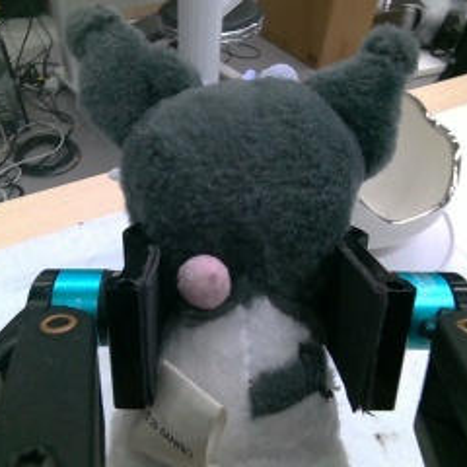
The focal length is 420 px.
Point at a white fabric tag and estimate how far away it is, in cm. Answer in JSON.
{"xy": [183, 417], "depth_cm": 7.7}
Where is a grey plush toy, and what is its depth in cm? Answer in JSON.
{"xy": [255, 195], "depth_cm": 8.1}
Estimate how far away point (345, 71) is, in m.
0.090
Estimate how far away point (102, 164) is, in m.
1.445
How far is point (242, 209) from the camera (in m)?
0.081
